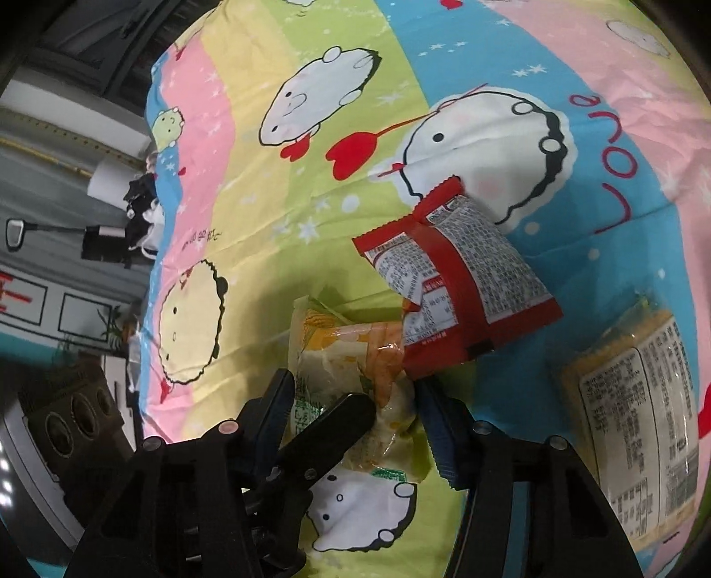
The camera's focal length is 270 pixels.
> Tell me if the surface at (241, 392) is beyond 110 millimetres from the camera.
Yes.
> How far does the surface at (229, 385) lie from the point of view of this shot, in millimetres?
190 millimetres from the camera.
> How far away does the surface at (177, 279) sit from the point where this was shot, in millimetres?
That's 279 millimetres.
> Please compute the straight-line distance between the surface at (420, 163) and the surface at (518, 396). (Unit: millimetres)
About 129 millimetres, straight-line.
